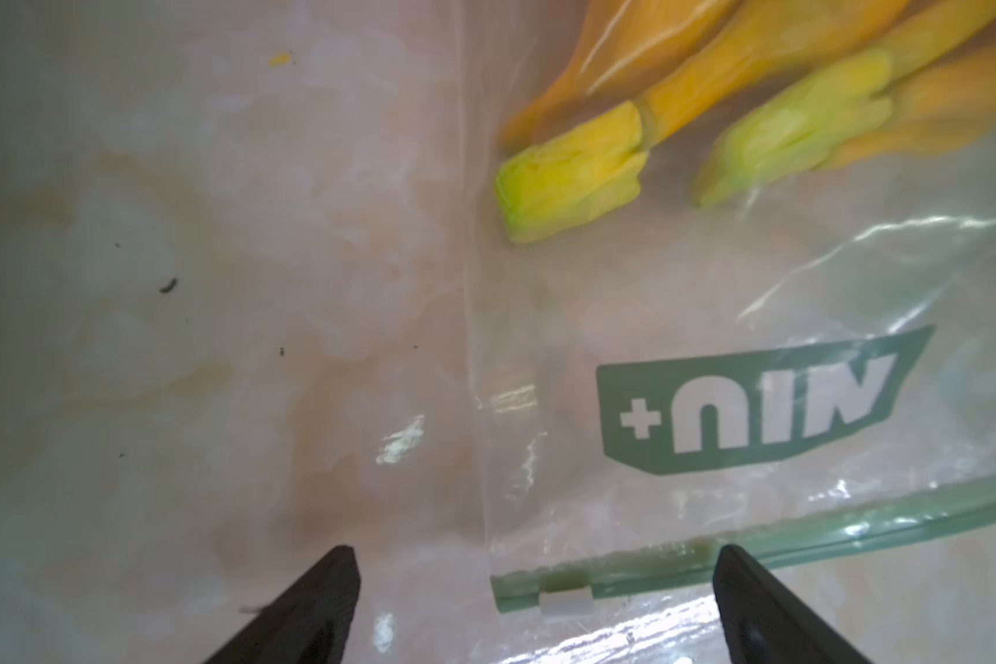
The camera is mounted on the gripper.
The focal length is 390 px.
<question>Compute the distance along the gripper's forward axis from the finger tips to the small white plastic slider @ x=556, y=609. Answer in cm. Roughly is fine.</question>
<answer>1 cm.</answer>
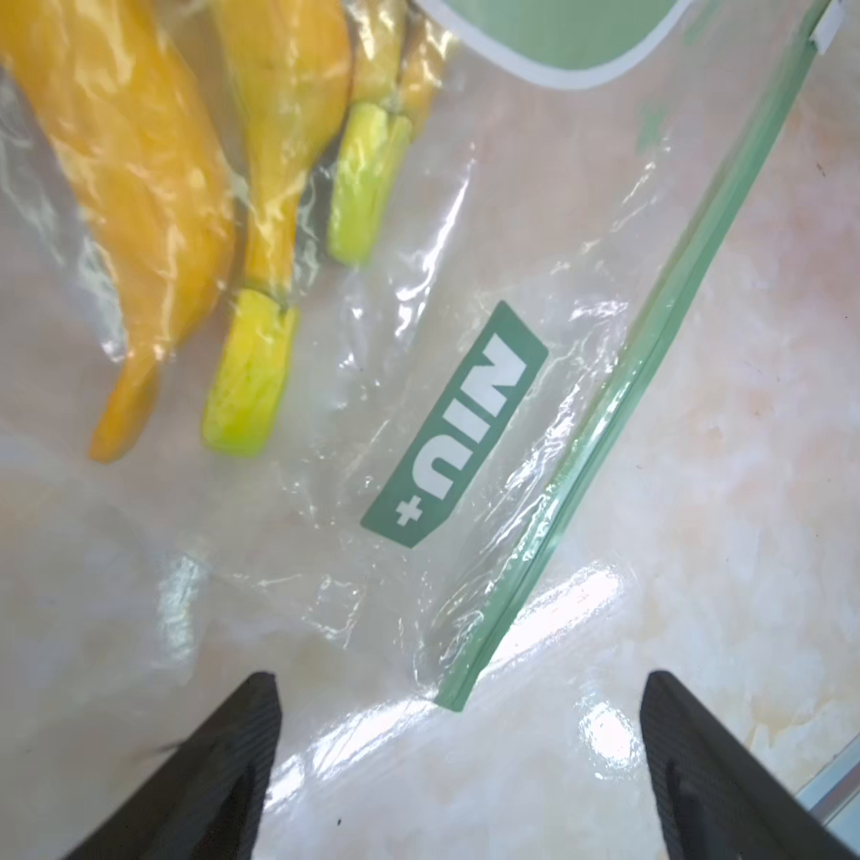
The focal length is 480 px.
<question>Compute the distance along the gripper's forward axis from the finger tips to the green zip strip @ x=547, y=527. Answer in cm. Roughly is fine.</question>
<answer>7 cm.</answer>
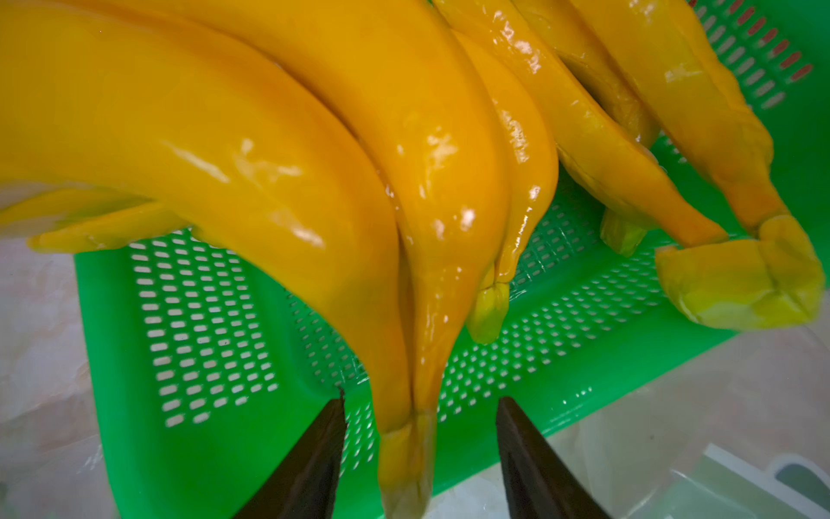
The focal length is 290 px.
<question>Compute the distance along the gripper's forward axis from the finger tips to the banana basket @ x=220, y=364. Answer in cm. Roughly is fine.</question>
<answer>7 cm.</answer>
